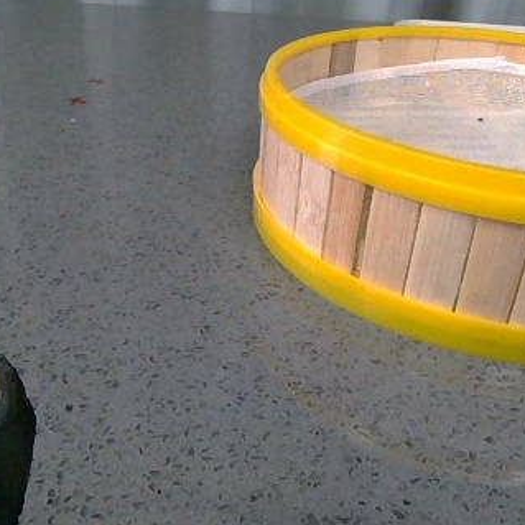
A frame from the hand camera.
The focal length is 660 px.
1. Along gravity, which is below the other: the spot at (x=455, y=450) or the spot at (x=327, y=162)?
the spot at (x=455, y=450)
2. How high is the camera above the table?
~14.0 cm
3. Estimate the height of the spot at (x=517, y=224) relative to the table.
~5.1 cm
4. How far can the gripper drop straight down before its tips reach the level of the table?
~6.9 cm
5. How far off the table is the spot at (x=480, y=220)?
~5.0 cm
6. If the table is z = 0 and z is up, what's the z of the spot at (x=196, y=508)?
~0.0 cm
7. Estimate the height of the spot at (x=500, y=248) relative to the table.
~4.1 cm
